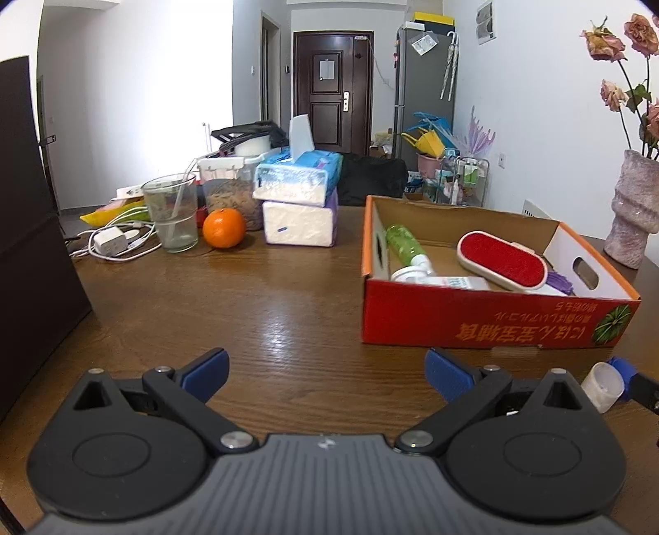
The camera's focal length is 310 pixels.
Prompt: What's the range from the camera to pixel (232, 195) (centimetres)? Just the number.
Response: 46.0

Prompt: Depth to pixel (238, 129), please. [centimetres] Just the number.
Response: 43.2

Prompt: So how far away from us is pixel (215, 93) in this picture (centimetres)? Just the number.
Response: 219.0

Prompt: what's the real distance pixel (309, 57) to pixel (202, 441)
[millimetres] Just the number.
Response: 4882

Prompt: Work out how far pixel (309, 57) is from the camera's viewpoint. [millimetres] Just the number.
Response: 3709

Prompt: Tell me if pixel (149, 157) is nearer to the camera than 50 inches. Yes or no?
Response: no

